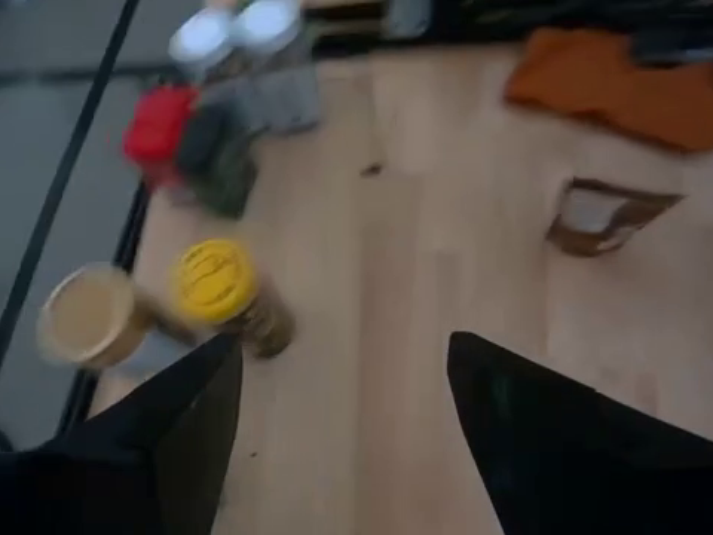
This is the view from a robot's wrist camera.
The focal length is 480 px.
Turn the image a quarter turn counterclockwise. Which of the white-capped jar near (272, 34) or the brown pouch would then be further left?
Answer: the white-capped jar
Tap the brown pouch on its right side, camera view. Does the brown pouch end up closer or farther, relative to the white-capped jar?
Answer: closer
Does the left side of the frame lie nearer to the brown pouch than the right side does?
Answer: no
